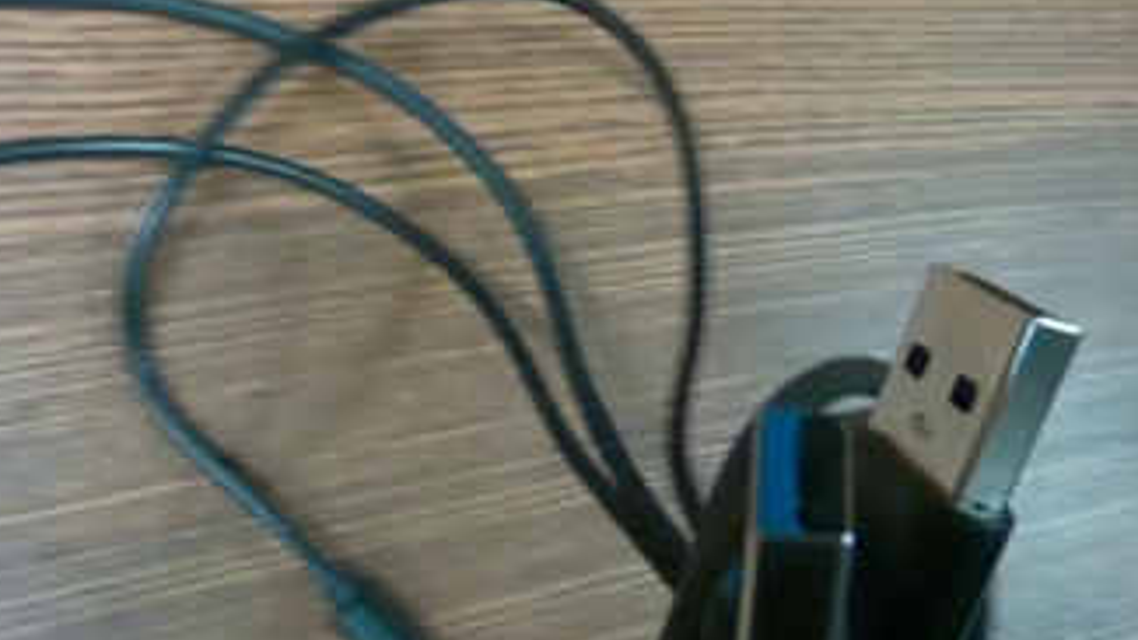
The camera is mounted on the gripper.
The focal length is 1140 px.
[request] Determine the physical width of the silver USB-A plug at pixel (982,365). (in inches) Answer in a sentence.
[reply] For the silver USB-A plug at pixel (982,365), the width is 0.8 in.
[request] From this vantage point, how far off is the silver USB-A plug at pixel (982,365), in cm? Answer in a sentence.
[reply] From the viewpoint of this photo, the silver USB-A plug at pixel (982,365) is 12.8 cm away.
